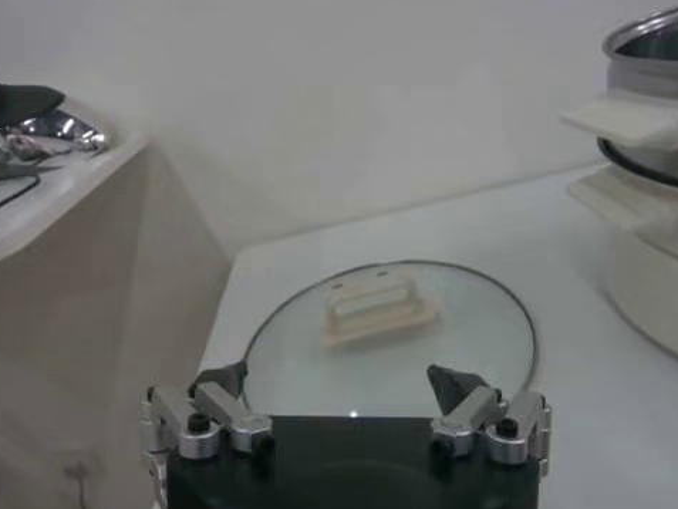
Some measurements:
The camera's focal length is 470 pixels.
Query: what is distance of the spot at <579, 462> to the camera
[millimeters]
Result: 315mm.
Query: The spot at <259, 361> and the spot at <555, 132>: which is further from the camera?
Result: The spot at <555, 132>.
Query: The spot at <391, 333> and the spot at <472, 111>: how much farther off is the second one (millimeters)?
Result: 181mm.
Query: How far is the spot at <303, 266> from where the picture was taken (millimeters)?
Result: 628mm.
